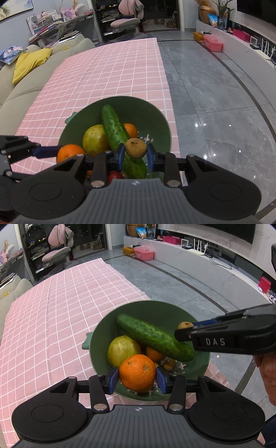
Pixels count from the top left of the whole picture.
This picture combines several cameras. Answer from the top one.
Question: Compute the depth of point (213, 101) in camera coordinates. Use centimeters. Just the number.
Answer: 84.3

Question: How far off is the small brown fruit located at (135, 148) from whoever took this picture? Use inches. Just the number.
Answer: 5.0

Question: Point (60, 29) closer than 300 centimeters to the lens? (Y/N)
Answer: Y

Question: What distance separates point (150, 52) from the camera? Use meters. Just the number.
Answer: 0.581

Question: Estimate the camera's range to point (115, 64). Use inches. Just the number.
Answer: 21.5

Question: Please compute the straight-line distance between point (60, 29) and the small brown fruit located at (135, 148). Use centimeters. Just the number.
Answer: 197.7

